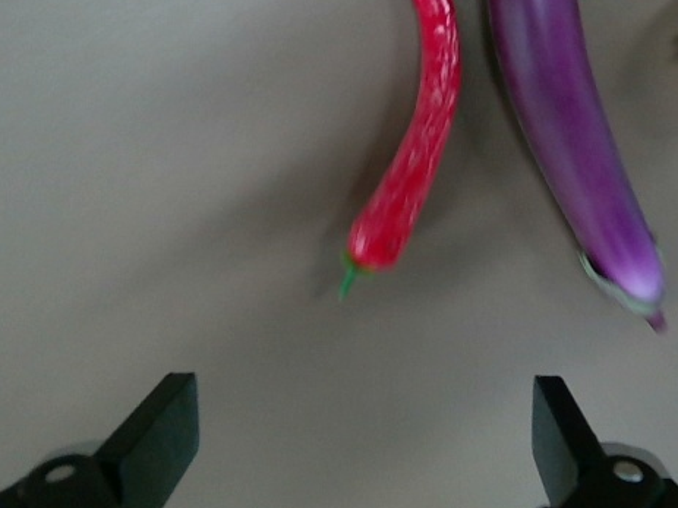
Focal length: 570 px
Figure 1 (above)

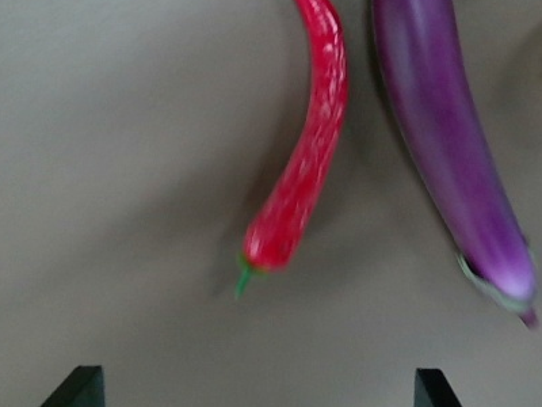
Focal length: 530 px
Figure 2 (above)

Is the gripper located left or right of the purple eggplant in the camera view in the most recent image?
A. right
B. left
B
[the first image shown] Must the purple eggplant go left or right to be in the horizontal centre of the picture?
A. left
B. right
A
